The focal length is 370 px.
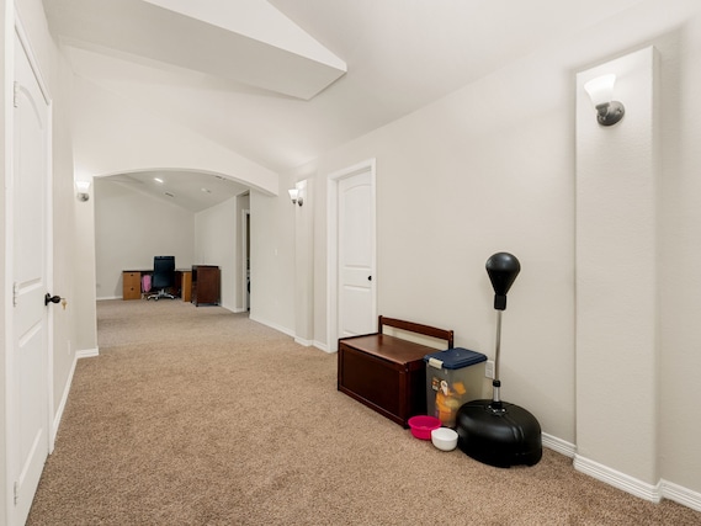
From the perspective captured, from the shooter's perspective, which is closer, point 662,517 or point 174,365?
point 662,517

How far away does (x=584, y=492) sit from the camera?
182 centimetres

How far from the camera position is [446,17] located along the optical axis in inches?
87.9

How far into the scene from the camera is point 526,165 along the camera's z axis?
233 cm

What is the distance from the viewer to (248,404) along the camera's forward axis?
291 cm

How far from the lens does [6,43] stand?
4.30 feet

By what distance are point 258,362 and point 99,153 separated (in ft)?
10.7

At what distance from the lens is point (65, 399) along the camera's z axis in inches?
115

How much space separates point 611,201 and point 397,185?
176 cm

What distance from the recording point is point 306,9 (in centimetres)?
260

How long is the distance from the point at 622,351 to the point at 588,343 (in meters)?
0.15

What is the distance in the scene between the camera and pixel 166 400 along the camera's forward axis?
9.77ft

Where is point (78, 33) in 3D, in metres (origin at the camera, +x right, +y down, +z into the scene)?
(-2.07, -1.74, 2.79)

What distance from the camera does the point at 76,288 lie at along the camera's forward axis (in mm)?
4361

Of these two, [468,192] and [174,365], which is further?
[174,365]

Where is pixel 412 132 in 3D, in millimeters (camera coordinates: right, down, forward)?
(522, -1112, 3151)

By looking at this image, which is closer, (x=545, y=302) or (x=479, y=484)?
(x=479, y=484)

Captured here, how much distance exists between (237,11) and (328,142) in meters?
1.67

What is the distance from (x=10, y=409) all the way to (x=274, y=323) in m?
4.78

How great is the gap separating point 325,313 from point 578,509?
3101 mm

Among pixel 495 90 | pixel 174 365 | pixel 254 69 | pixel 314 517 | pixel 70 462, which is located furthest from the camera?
pixel 174 365

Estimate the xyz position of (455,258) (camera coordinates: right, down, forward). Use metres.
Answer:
(0.79, -0.04, 2.79)

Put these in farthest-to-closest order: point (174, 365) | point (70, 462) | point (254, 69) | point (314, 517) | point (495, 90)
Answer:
1. point (174, 365)
2. point (254, 69)
3. point (495, 90)
4. point (70, 462)
5. point (314, 517)
